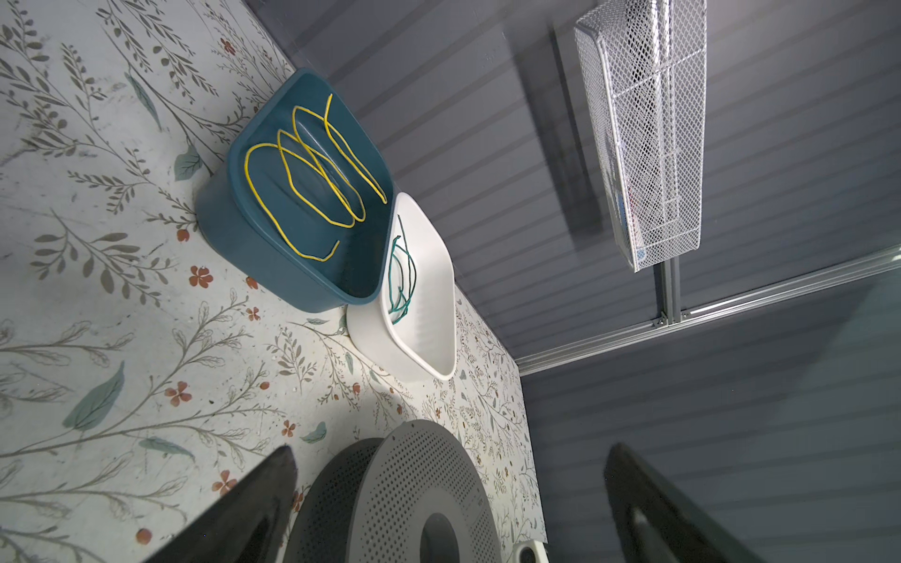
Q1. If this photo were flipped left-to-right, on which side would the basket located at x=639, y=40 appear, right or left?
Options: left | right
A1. left

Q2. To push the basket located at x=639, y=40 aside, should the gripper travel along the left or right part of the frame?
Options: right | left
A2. right

